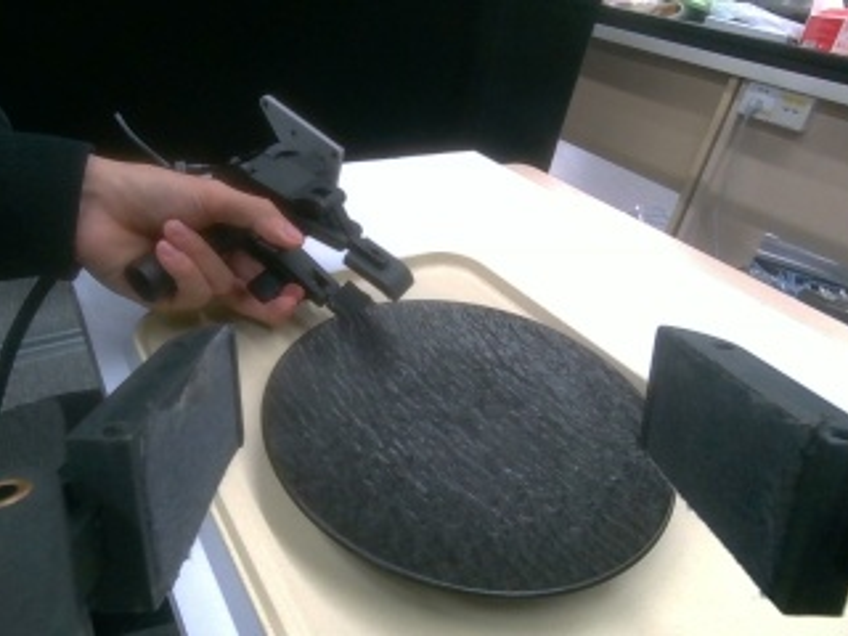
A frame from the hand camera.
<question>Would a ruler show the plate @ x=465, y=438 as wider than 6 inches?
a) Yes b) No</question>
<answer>a</answer>
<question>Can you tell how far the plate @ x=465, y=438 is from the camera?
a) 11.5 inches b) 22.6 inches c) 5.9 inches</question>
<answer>a</answer>
